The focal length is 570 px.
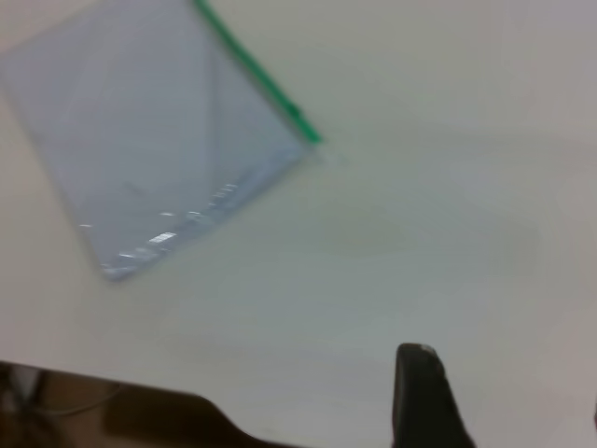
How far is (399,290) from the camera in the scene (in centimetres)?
48.8

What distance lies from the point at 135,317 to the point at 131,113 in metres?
0.219

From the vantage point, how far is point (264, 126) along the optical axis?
566mm

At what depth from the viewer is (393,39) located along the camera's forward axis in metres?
0.589

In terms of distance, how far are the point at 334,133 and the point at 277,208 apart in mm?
95

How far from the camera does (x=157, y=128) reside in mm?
580

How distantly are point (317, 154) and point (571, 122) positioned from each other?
23.6cm

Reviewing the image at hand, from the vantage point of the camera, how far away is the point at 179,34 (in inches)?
24.66

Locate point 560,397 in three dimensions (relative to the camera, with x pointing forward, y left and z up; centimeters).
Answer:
(44.0, -20.5, -12.9)

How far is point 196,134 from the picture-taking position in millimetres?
571

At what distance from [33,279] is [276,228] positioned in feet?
0.759

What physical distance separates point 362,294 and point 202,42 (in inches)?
12.95

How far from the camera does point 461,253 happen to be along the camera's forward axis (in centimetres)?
49.5

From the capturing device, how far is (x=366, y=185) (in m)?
0.529

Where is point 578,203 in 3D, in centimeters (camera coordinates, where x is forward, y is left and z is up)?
(50.0, -24.9, 2.3)

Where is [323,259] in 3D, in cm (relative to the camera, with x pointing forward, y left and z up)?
(50.7, -2.7, -2.8)

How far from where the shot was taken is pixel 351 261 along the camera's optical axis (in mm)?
503

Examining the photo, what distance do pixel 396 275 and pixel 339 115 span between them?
0.173 meters
